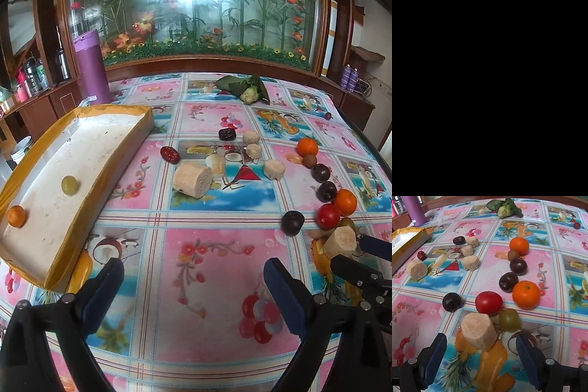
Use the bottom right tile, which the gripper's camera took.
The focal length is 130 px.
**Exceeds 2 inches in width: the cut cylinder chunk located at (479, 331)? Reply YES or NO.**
NO

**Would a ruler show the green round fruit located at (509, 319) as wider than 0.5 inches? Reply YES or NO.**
YES

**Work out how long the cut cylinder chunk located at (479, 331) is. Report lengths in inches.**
1.7 inches

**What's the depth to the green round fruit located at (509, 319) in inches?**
5.3 inches

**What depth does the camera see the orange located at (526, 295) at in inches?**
5.5 inches

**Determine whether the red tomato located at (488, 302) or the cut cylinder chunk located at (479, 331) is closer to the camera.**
The cut cylinder chunk

